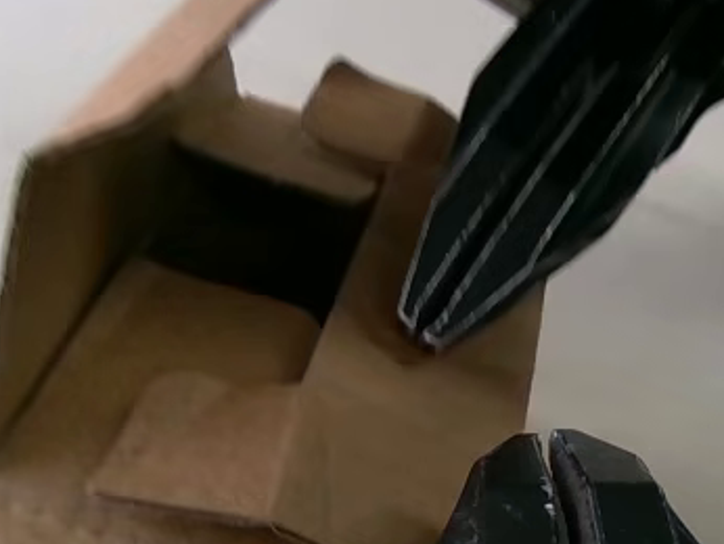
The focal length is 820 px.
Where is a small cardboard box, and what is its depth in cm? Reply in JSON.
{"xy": [220, 459], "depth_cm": 9.7}
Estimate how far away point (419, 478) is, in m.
0.106
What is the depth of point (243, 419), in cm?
10.1
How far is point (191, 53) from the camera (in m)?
0.106
